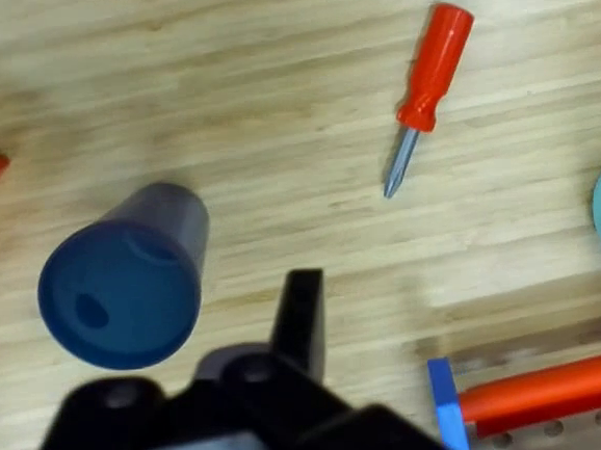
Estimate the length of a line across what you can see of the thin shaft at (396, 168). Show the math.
True size ~ 5.1 cm
Opposite edges: (386, 198), (411, 129)
Size in the image = sqrt((411 - 386)**2 + (198 - 129)**2) = 73 px
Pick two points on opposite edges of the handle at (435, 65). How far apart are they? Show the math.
True size ~ 8.2 cm
Opposite edges: (414, 128), (456, 6)
Size in the image = sqrt((456 - 414)**2 + (128 - 6)**2) = 129 px
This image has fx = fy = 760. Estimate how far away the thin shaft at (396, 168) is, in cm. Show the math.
Distance from the camera = focal length * true size / size in the image = 760 * 5.1 / 73 = 53.1 cm
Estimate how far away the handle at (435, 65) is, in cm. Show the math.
Distance from the camera = focal length * true size / size in the image = 760 * 8.2 / 129 = 48.3 cm
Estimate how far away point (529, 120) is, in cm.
53.1
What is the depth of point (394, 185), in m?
0.53
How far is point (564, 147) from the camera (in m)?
0.54
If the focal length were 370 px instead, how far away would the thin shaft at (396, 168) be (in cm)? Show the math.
Distance from the camera = focal length * true size / size in the image = 370 * 5.1 / 73 = 25.8 cm
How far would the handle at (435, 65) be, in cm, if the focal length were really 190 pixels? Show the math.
Distance from the camera = focal length * true size / size in the image = 190 * 8.2 / 129 = 12.1 cm
